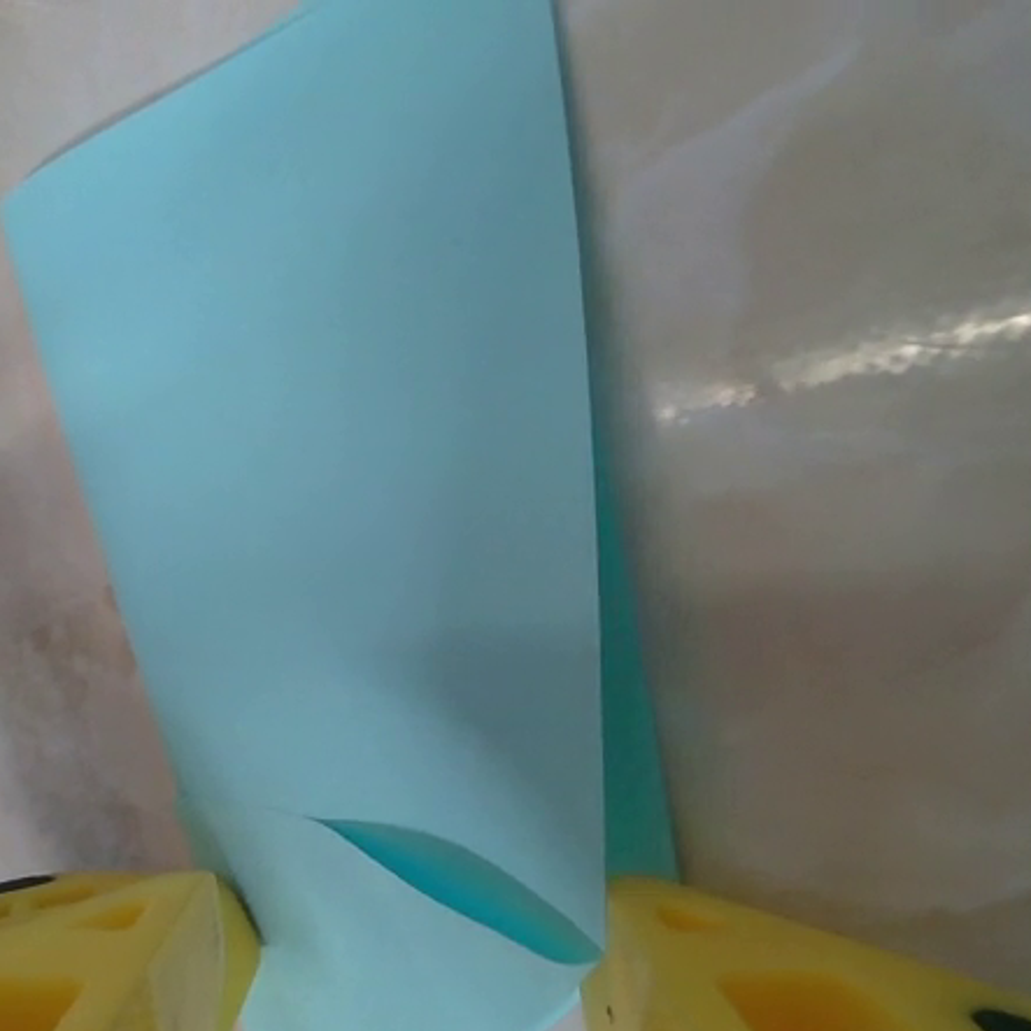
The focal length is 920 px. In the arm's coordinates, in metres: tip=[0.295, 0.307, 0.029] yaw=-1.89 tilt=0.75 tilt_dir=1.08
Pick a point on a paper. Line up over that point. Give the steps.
Paper: pixel (299, 278)
Going straight down, the gripper lands at: (498, 842)
Gap right in the picture ~ -0.030 m
Gap up in the picture ~ 0.062 m
Picture right, in the arm's axes = (cos(yaw), sin(yaw)) = (cos(-1.89), sin(-1.89)) = (-0.314, -0.949)
Picture up, in the arm's axes = (-sin(yaw), cos(yaw)) = (0.949, -0.314)
Move = gap right * picture right + gap up * picture up = -0.030 * (-0.314, -0.949) + 0.062 * (0.949, -0.314) = (0.068, 0.009) m
New position = tip + move = (0.295, 0.307) + (0.068, 0.009) = (0.363, 0.316) m
Length of the move = sqrt(0.068**2 + 0.009**2) = 0.069 m
Lined up to begin with (within 0.02 m)? 0.069 >= 0.02, so no
